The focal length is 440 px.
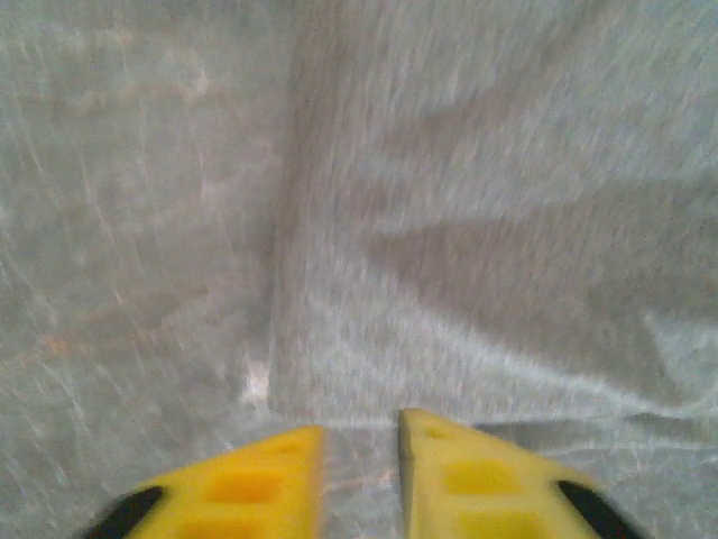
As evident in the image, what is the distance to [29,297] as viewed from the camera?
0.180m

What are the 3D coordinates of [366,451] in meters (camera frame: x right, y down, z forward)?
(0.006, 0.084, 0.204)

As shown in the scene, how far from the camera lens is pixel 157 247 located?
179 millimetres

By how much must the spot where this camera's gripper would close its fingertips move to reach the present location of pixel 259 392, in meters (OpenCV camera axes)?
(-0.043, 0.019, 0.102)

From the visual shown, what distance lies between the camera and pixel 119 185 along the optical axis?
0.566ft

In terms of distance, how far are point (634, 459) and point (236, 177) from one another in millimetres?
227

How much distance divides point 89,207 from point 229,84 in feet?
0.242

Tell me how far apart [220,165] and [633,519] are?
26.0cm

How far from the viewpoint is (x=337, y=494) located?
0.207 meters

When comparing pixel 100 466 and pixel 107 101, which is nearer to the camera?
pixel 107 101

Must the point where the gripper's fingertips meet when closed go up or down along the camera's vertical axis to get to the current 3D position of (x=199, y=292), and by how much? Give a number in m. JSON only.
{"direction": "up", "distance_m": 0.026}

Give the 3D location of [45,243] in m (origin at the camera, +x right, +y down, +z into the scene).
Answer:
(-0.124, -0.011, 0.176)

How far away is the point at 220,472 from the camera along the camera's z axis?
0.068m

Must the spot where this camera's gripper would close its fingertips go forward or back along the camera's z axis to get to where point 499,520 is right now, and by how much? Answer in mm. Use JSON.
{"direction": "back", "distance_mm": 36}

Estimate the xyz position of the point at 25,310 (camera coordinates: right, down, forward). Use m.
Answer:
(-0.136, 0.017, 0.181)

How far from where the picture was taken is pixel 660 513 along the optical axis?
0.725 feet

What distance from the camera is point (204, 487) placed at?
0.210ft

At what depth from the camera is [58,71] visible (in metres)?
0.162

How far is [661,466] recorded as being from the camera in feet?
0.704

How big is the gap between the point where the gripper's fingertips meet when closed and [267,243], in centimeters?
10.5

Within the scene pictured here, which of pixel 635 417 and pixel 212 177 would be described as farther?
pixel 635 417

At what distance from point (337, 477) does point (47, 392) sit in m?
0.134

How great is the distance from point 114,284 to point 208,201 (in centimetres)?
5.3

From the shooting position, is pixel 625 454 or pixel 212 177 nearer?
pixel 212 177

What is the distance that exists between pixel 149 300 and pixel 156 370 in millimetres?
31
